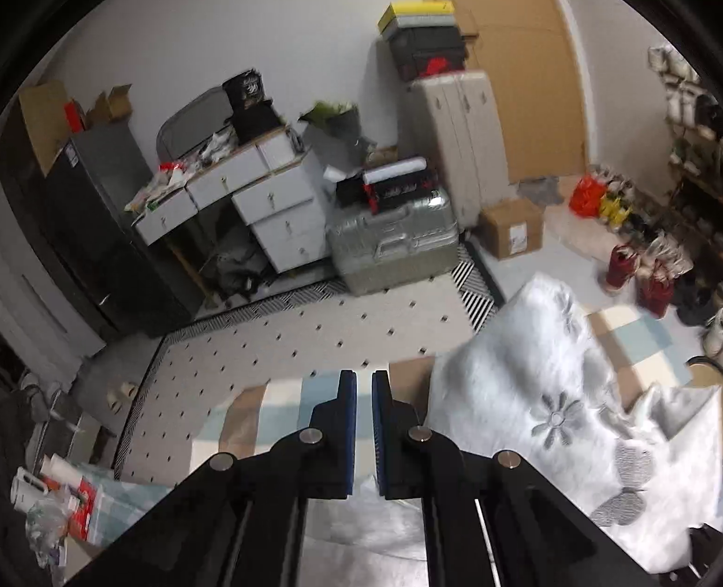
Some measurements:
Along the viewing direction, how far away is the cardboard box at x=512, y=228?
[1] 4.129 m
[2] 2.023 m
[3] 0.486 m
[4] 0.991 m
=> 4
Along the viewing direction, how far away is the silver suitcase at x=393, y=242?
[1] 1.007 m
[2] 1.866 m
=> 1
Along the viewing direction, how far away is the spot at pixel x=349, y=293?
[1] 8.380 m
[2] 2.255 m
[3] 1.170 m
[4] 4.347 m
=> 3
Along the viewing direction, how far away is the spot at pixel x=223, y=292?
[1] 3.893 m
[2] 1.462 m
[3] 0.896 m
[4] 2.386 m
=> 2
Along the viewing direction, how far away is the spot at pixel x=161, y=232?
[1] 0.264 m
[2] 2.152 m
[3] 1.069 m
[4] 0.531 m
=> 3
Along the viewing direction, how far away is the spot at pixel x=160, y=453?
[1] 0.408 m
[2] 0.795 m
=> 2
